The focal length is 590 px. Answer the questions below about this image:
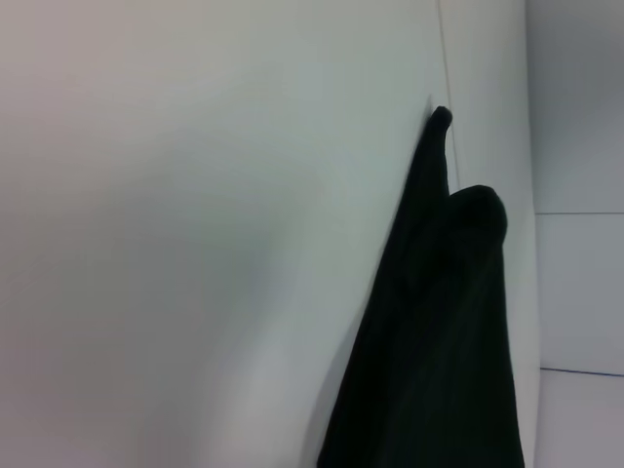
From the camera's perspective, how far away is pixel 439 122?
13.29 inches

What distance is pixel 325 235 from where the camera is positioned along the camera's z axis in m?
0.202

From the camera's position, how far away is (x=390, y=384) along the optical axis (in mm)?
235

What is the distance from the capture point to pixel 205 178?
136 millimetres

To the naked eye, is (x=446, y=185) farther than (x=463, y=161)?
No

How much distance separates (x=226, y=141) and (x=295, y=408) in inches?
3.35

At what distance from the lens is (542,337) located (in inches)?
48.04

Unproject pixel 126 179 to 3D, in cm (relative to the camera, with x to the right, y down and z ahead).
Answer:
(-3.3, -1.1, 11.2)

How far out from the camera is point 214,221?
0.139 metres

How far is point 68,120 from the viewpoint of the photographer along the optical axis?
0.099m

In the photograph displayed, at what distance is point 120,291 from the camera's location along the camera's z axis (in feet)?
0.362

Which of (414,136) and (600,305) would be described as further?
(600,305)

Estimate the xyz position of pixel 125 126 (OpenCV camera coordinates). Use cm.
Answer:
(-3.3, -2.1, 11.1)

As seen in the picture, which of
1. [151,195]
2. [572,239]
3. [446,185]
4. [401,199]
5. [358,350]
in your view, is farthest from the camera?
[572,239]

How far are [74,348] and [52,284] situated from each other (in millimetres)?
12

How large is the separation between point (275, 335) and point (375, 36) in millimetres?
146

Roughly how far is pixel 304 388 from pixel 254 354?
3.6 centimetres

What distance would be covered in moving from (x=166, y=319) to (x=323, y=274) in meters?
0.086

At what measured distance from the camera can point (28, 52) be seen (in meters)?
0.092

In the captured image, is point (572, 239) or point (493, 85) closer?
point (493, 85)

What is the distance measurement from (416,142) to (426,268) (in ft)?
0.253

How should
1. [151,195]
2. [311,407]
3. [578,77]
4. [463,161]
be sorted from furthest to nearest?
[578,77] > [463,161] > [311,407] > [151,195]

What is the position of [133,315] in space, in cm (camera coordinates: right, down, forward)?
(-3.3, 1.5, 11.3)
